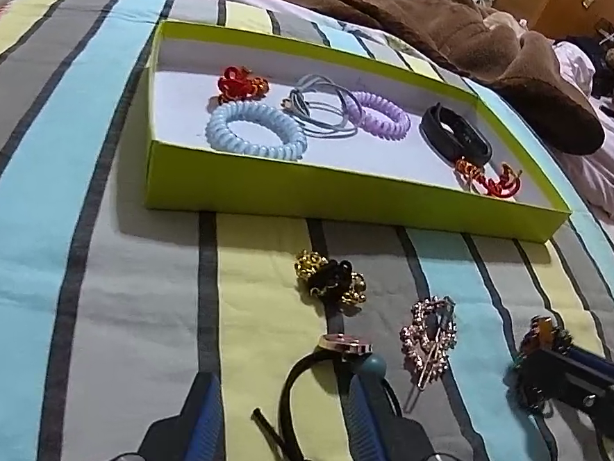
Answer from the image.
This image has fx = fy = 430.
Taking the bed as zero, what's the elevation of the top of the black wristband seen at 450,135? The top of the black wristband seen at 450,135 is 16 mm above the bed.
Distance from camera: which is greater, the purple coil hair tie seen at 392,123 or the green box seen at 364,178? Comparing the green box seen at 364,178 and the purple coil hair tie seen at 392,123, the more distant object is the purple coil hair tie.
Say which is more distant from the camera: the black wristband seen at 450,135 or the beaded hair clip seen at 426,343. Between the black wristband seen at 450,135 and the beaded hair clip seen at 426,343, the one lying at greater depth is the black wristband.
